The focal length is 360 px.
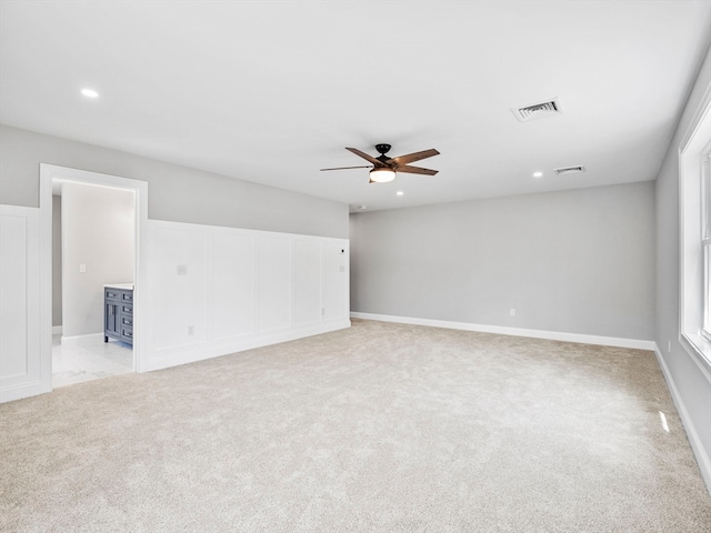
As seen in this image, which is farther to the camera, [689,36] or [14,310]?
[14,310]

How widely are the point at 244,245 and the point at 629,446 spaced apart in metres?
4.70

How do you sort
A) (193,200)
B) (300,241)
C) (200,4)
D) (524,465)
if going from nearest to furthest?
(200,4), (524,465), (193,200), (300,241)

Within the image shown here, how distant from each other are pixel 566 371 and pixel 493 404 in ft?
5.16

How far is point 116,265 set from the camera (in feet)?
21.0

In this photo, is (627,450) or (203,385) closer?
(627,450)

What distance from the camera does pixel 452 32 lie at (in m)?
2.00

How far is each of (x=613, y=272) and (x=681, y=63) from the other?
13.5 feet

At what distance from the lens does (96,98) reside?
110 inches

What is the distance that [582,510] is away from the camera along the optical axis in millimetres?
1813

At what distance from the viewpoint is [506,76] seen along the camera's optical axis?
8.02 feet

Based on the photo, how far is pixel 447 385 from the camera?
3689 millimetres

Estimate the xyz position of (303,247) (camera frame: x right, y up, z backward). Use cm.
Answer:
(-88, 33, -624)

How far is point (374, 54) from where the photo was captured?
2.22 meters

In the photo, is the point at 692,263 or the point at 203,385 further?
the point at 203,385

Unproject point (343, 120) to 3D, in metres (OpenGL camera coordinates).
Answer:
(-0.10, 1.28, -3.20)

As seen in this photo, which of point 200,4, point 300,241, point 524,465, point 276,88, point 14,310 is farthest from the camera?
point 300,241

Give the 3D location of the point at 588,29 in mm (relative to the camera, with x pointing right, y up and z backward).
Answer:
(1250, 1274, -1959)

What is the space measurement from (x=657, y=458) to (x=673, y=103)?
2570 millimetres

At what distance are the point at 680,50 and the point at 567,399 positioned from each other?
2.75 metres

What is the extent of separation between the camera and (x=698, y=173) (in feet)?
9.25

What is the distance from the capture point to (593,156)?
4.17m

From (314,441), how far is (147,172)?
3.62 metres
